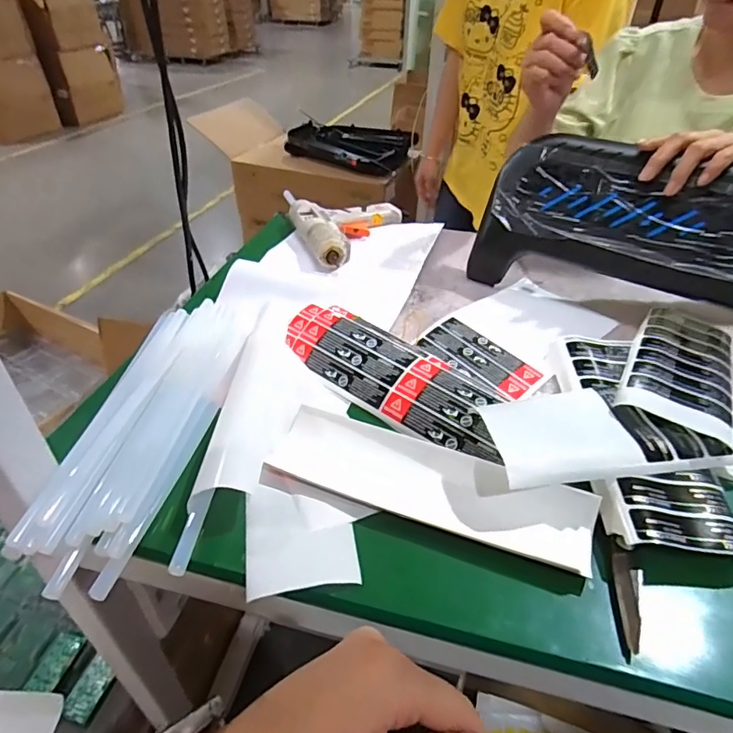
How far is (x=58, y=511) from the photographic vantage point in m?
0.351

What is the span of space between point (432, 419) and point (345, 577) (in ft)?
0.514

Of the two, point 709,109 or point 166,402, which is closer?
point 166,402

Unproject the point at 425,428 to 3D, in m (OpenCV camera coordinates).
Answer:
(0.051, 0.054, 0.441)

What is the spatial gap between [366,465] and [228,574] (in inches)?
5.23

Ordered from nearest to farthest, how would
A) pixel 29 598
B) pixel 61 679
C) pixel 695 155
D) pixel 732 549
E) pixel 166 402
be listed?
pixel 732 549 → pixel 166 402 → pixel 695 155 → pixel 61 679 → pixel 29 598

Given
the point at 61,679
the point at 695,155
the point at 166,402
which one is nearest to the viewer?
the point at 166,402

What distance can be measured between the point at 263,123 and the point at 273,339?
7.188 ft

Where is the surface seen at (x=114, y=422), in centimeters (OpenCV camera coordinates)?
(-21.1, 4.7, 42.3)

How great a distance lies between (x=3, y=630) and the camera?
2.477ft

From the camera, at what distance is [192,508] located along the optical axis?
0.376 m

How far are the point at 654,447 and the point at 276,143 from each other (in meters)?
2.159

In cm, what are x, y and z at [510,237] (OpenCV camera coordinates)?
(17.1, -15.3, 60.1)

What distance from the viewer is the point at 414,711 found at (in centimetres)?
20.2

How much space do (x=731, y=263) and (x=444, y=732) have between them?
0.498 meters

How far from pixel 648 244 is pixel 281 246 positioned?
0.461 meters

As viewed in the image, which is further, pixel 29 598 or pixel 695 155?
pixel 29 598

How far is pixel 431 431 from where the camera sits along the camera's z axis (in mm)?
438

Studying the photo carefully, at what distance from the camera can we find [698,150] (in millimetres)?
492

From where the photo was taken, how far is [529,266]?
2.245ft

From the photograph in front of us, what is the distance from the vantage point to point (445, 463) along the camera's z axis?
16.28 inches

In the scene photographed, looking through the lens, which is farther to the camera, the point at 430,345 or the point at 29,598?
the point at 29,598

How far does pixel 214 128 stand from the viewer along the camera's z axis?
2.346 m
